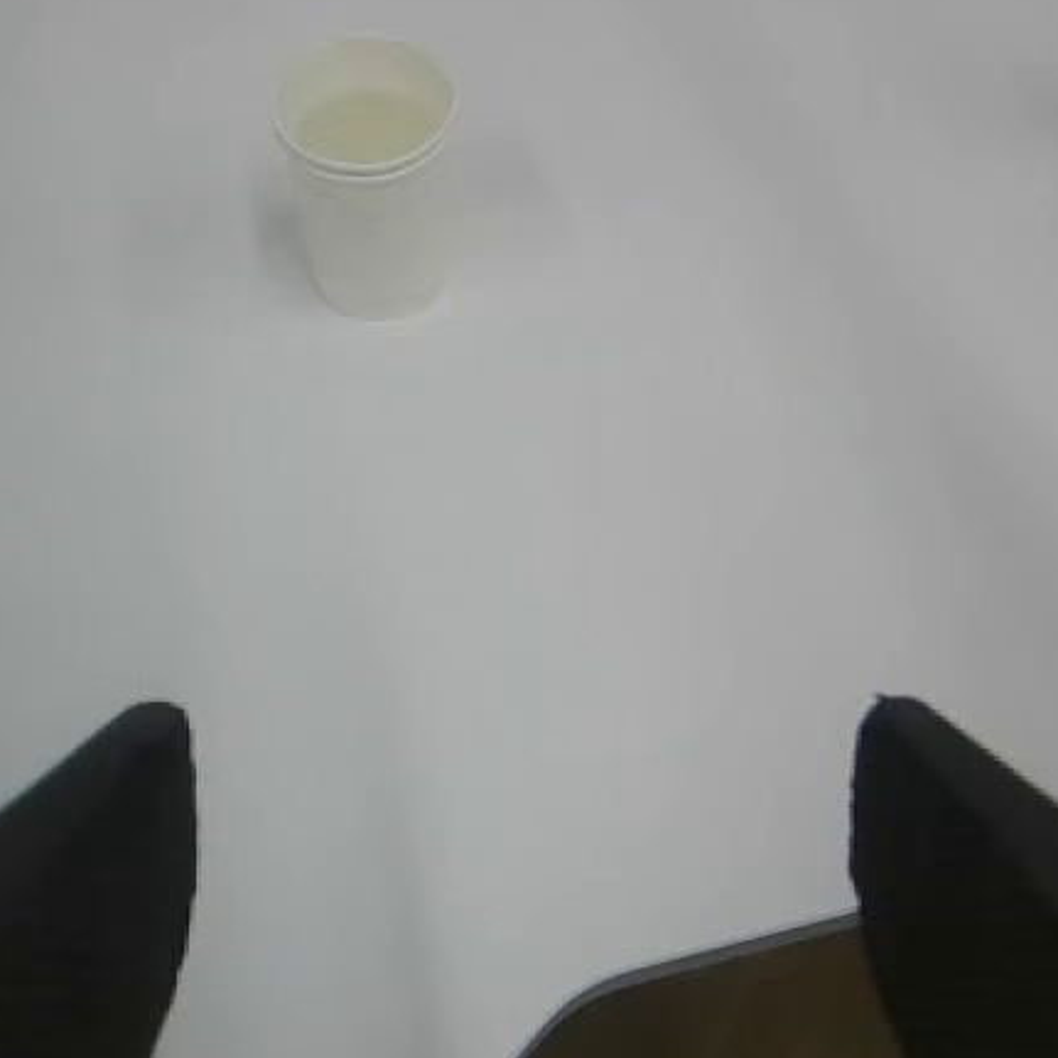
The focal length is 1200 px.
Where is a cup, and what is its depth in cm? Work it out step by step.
Position in the image: (364, 109)
Opposite edges: (359, 315), (367, 37)
Apparent size = sqrt((367 - 359)^2 + (315 - 37)^2) = 278 px
Physical size: about 10.4 cm
Depth = focal length * physical size / apparent size = 1200 * 10.4 / 278 = 44.9 cm
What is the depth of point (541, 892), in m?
0.344
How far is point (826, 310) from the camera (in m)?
0.490
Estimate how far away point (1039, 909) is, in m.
0.081
